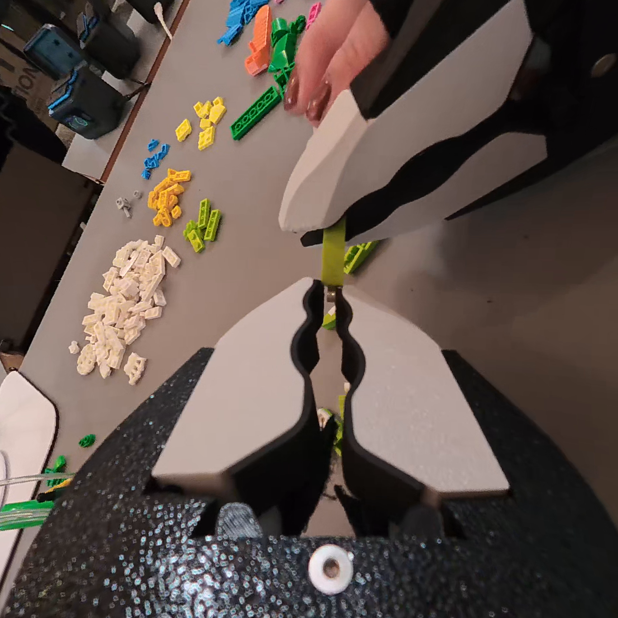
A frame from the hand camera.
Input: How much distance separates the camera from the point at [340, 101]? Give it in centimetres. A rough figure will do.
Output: 11 cm, roughly.
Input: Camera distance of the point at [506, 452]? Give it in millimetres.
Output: The point at [506, 452] sits about 67 mm away.
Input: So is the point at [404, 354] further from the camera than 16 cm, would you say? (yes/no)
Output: No
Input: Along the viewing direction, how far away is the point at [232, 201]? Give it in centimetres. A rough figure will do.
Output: It's roughly 28 cm from the lens.
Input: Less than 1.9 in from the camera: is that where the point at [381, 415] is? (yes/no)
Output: No
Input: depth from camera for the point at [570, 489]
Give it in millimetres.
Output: The depth is 60 mm.
